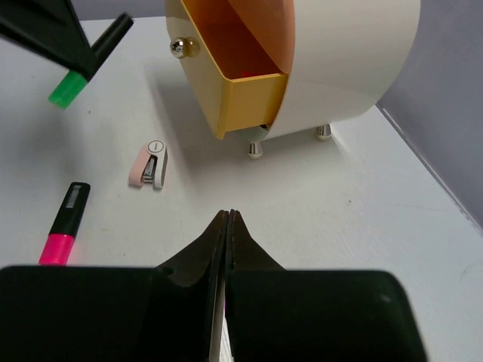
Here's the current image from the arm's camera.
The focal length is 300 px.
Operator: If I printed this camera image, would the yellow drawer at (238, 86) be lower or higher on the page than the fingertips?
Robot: higher
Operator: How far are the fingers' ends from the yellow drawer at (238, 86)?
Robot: roughly 6.4 inches
